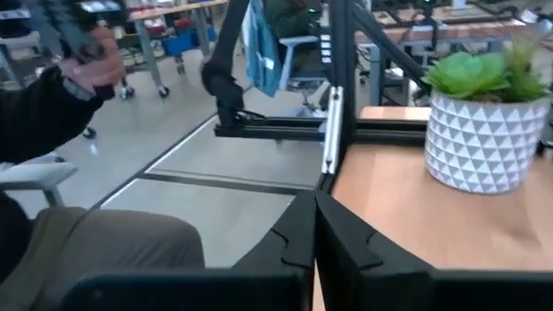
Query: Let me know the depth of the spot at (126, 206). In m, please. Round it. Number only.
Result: 2.0
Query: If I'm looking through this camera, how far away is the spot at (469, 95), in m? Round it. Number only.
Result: 0.4
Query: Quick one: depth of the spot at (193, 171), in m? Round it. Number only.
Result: 2.3
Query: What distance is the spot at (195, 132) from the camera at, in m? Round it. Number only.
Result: 2.9
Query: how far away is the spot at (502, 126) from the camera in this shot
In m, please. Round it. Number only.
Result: 0.3
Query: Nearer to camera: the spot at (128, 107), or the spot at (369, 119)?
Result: spot at (369, 119)
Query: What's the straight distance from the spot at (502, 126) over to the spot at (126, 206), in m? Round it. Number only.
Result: 2.1
